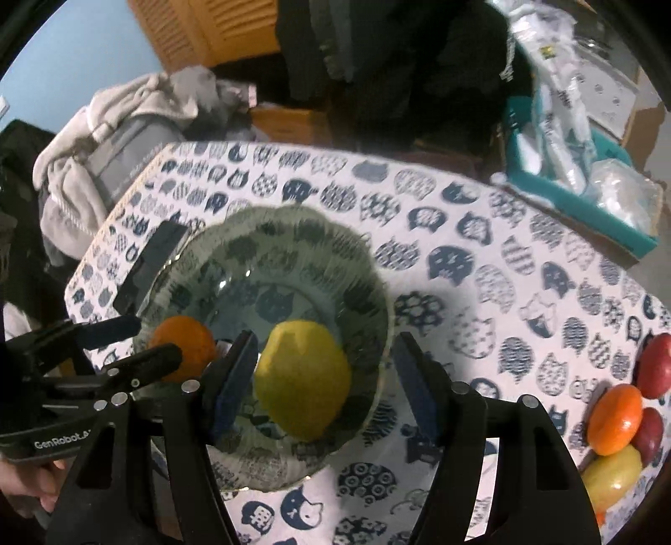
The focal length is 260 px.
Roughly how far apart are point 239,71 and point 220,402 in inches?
39.21

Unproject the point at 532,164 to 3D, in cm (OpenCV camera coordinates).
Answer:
(34.1, -17.6, 29.4)

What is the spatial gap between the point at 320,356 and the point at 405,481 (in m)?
0.112

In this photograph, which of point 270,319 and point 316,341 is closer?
point 316,341

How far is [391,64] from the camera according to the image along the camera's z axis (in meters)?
0.311

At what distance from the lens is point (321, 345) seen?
0.509 feet

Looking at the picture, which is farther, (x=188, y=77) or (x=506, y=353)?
(x=188, y=77)

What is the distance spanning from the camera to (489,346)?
161 millimetres

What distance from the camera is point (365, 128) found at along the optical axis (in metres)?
0.679

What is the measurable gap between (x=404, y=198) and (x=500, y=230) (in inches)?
4.02

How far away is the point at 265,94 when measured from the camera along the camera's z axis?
757 mm

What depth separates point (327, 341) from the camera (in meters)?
0.159

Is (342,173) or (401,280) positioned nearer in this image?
(401,280)

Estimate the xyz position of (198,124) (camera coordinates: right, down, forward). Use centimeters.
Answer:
(-35.6, -41.5, 58.2)

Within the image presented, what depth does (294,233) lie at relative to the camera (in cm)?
26.5

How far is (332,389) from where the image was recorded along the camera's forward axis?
0.147 meters

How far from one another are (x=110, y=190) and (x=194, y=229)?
0.955 ft

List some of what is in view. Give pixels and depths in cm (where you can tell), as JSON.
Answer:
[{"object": "yellow lemon", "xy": [302, 377], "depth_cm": 14.5}, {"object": "red apple", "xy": [656, 365]}, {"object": "worktop", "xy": [461, 235], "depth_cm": 20.0}, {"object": "darker red fruit", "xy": [650, 432]}, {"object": "yellow fruit", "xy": [612, 474]}]
